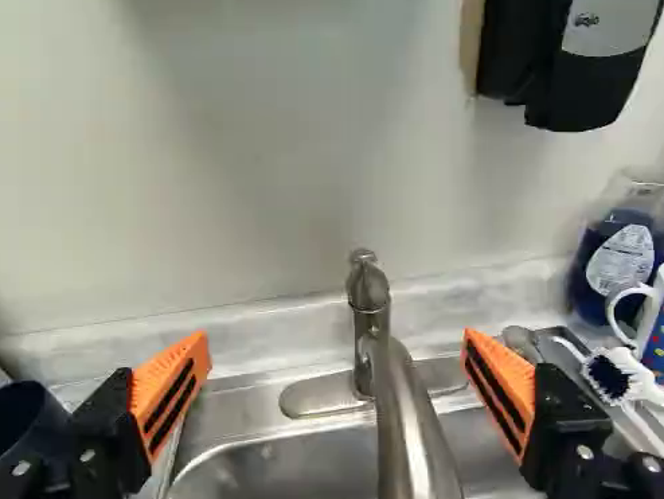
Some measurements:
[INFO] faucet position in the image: x=410, y=466
